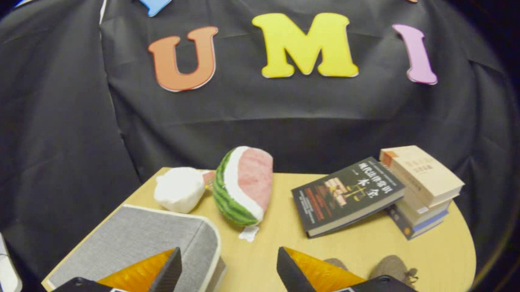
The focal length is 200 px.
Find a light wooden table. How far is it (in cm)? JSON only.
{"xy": [260, 281], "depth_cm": 31.6}
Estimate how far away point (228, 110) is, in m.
0.741
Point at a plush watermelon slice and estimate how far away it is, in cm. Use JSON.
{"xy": [244, 187], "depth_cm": 44.7}
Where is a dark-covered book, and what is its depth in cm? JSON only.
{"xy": [348, 193], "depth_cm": 41.3}
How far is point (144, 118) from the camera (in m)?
0.831
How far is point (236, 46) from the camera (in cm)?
61.0
